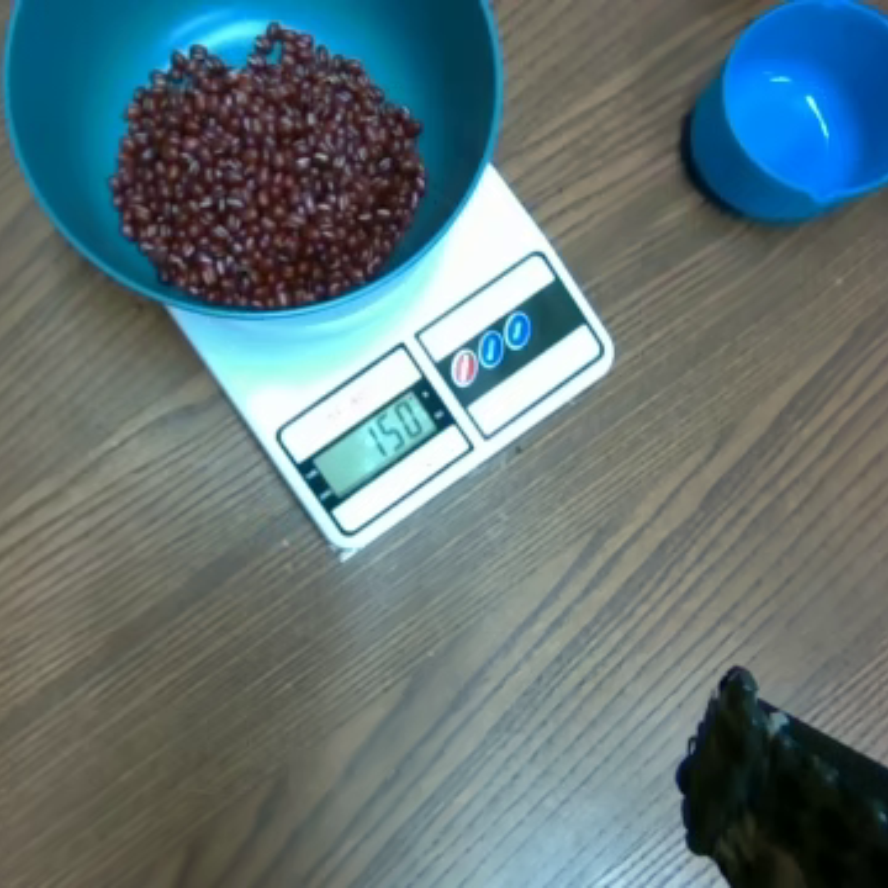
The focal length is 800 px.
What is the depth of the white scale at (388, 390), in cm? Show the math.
Real size ≈ 15.4 cm
Opposite edges: (258, 437), (547, 238)
Size in the image = √((547 - 258)² + (437 - 238)²) = 351 px
Depth = focal length × real size / size in the image = 800 × 15.4 / 351 = 35.1 cm
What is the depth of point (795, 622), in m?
0.363
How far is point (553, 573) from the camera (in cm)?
36.1
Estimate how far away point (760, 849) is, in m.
0.085
